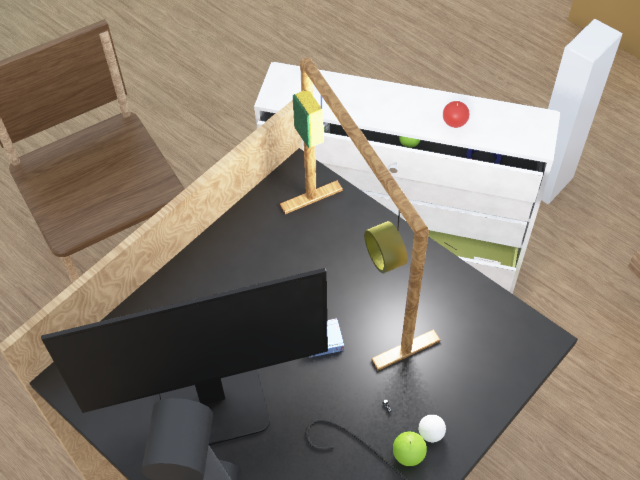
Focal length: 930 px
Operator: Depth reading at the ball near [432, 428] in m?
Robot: ~1.93 meters
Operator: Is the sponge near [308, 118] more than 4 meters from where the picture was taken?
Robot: no
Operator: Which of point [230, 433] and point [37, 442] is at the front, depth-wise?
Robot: point [230, 433]
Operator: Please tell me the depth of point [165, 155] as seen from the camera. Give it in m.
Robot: ~3.53 meters
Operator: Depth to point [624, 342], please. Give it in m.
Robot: ~3.06 meters
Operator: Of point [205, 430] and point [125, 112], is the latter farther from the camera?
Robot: yes
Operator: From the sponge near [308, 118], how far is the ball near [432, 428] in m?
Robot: ~0.70 meters
